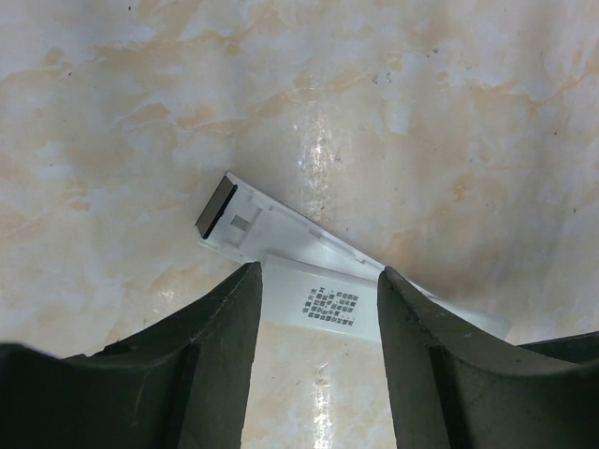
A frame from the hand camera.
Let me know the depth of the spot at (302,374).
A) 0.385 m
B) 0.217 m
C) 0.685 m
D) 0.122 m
B) 0.217 m
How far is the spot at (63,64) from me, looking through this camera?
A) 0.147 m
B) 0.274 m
A) 0.147 m
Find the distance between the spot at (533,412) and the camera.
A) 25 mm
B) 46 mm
B) 46 mm
